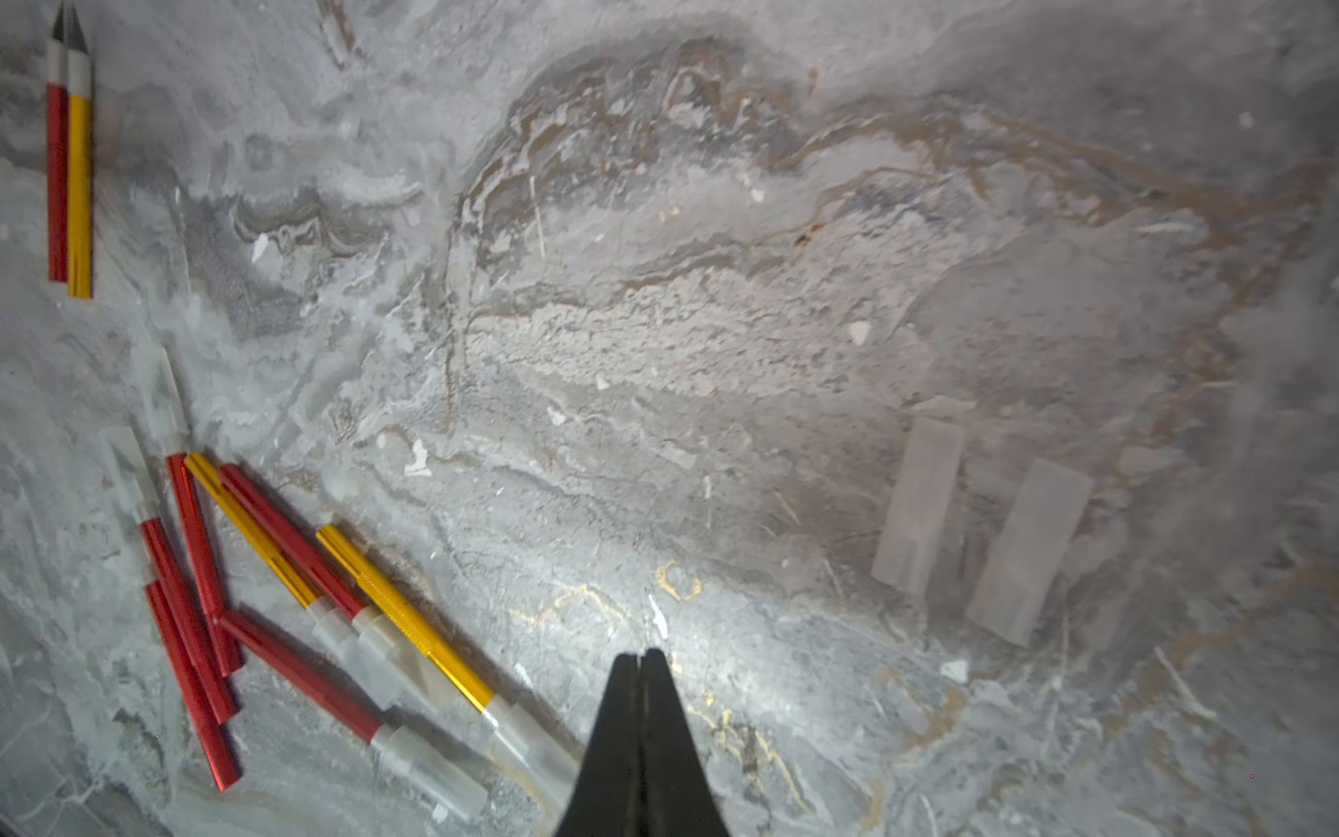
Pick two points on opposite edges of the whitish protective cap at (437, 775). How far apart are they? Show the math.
Physical size ≈ 4.9 cm
Edge pixels: (375, 735), (483, 805)
Apparent size = √((483 − 375)² + (805 − 735)²) = 129 px
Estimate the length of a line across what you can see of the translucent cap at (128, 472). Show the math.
Physical size ≈ 4.8 cm
Edge pixels: (112, 428), (146, 519)
Apparent size = √((146 − 112)² + (519 − 428)²) = 97 px
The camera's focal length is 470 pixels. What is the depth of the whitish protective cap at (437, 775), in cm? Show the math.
Depth = focal length × physical size / apparent size = 470 × 4.9 / 129 = 17.9 cm
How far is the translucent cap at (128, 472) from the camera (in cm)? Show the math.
Depth = focal length × physical size / apparent size = 470 × 4.8 / 97 = 23.3 cm
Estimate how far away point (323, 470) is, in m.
0.197
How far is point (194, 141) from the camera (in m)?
0.220
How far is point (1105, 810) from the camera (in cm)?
11.4
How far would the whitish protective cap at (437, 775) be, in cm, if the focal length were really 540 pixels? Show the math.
Depth = focal length × physical size / apparent size = 540 × 4.9 / 129 = 20.5 cm
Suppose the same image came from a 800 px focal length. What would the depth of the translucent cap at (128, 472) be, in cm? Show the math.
Depth = focal length × physical size / apparent size = 800 × 4.8 / 97 = 39.6 cm
